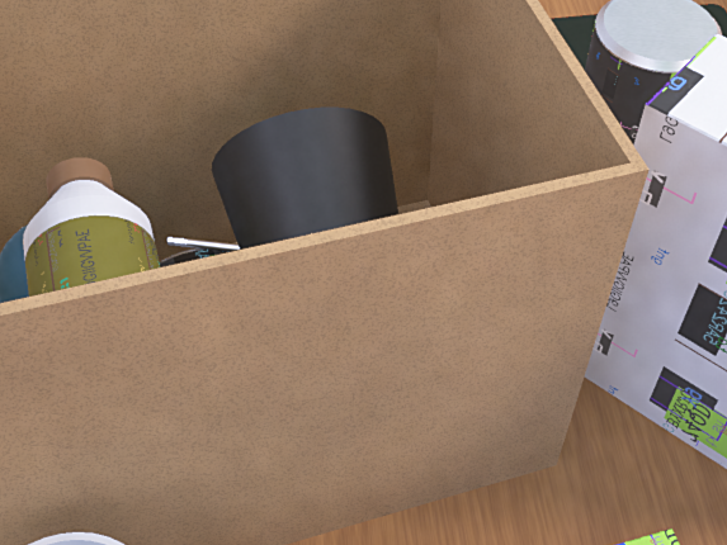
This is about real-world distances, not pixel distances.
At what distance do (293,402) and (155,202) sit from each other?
21.3cm

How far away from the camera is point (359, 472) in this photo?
1.480 ft

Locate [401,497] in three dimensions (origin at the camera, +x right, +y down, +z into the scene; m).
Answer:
(0.019, 0.111, 0.485)

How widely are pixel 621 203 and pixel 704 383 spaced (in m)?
0.17

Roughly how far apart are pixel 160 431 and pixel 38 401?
5.2 cm

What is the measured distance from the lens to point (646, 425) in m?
0.53

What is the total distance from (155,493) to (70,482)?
3.9 centimetres

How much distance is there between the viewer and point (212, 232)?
0.59 meters

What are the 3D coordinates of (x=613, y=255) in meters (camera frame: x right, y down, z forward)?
(0.096, -0.007, 0.375)

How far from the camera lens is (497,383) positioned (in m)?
0.43

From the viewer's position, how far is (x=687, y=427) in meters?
0.51

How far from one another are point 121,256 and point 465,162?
19.6cm

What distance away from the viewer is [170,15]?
1.543 feet

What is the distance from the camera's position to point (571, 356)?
427 mm

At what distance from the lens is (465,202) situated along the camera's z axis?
1.085 feet

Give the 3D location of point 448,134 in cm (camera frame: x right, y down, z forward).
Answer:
(4.7, -7.7, 55.0)

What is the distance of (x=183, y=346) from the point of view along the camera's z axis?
34.1 cm
